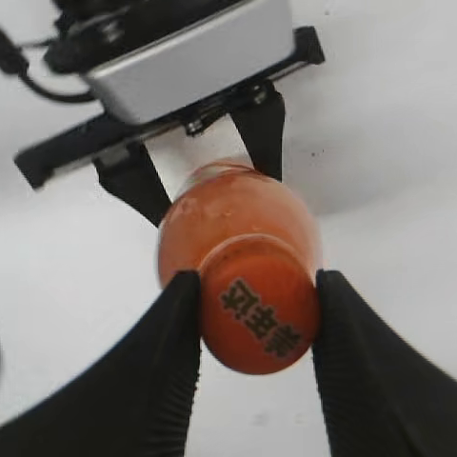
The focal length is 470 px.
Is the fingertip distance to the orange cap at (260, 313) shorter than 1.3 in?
Yes

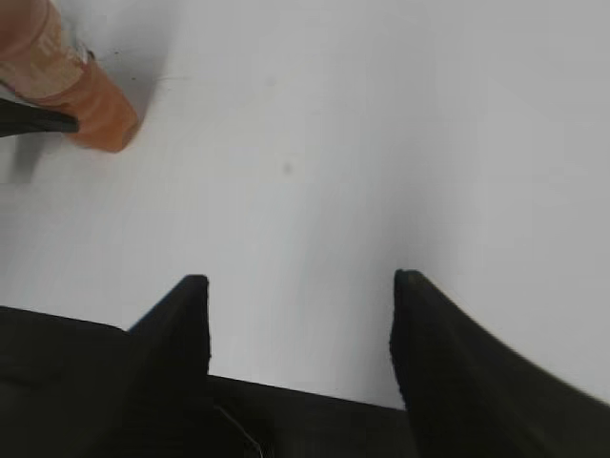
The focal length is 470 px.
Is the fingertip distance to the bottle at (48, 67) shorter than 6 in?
No

